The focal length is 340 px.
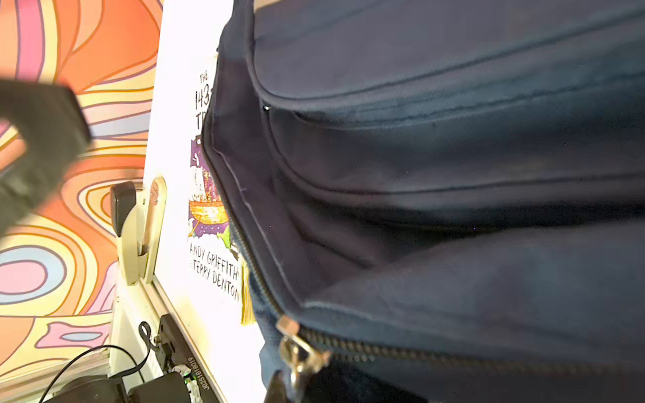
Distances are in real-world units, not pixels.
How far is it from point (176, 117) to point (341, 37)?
345 millimetres

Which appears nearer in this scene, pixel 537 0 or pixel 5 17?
pixel 537 0

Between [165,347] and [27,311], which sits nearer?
[165,347]

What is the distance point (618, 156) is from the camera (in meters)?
0.07

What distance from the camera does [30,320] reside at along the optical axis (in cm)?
51.8

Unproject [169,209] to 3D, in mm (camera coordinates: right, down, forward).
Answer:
(-199, 9, 419)

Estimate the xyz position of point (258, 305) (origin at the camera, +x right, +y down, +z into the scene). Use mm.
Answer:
(-19, 29, 99)

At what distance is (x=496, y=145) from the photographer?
7.7 centimetres

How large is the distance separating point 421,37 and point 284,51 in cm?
6.7

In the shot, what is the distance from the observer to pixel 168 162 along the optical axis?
0.42 meters

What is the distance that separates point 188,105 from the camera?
373 millimetres

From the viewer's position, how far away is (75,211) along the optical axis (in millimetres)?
499

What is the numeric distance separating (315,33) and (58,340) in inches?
27.77

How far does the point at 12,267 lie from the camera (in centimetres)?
47.0

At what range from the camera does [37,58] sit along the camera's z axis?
1.302ft

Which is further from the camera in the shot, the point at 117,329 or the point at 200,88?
the point at 117,329

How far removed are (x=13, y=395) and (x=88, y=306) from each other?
0.569 ft

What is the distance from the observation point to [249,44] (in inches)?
5.99

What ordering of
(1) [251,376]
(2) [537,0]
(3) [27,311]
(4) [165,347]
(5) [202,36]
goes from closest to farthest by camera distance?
1. (2) [537,0]
2. (1) [251,376]
3. (5) [202,36]
4. (4) [165,347]
5. (3) [27,311]

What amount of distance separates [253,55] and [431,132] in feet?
0.32

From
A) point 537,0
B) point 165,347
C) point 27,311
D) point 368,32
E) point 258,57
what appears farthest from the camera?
point 27,311

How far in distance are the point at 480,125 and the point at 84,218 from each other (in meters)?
0.60

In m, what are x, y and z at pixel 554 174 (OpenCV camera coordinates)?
(0.045, -0.005, 0.069)
